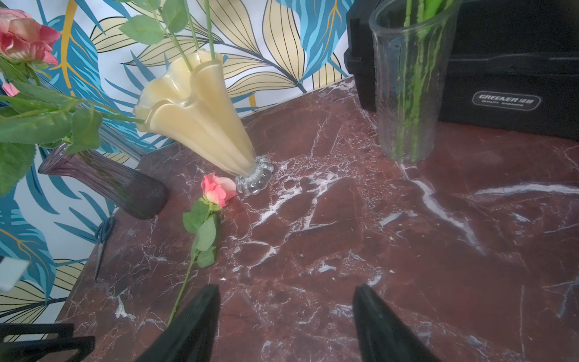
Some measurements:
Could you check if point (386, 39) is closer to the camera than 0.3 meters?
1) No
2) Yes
2) Yes
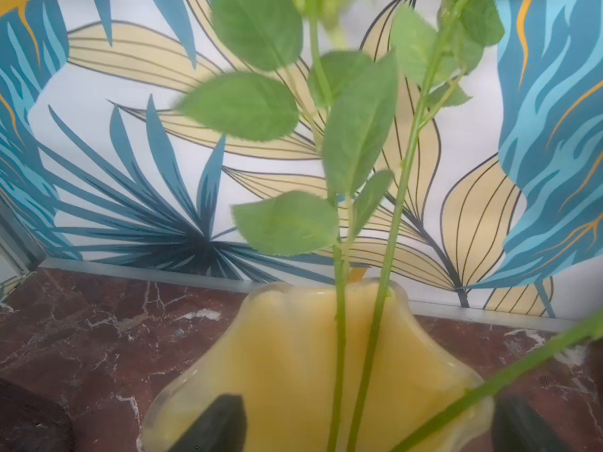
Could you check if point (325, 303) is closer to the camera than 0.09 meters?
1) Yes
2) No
2) No
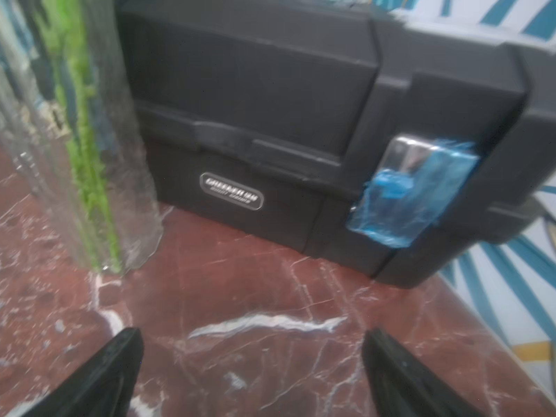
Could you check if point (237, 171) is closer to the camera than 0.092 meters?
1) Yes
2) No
2) No
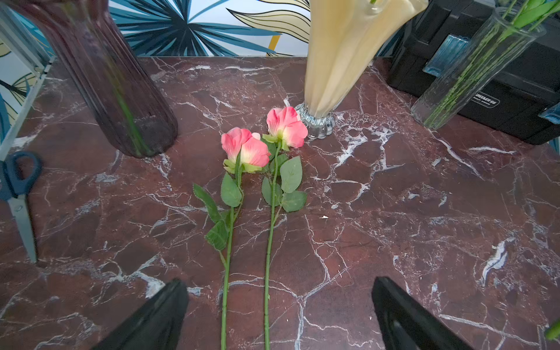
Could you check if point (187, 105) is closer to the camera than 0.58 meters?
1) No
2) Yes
2) Yes
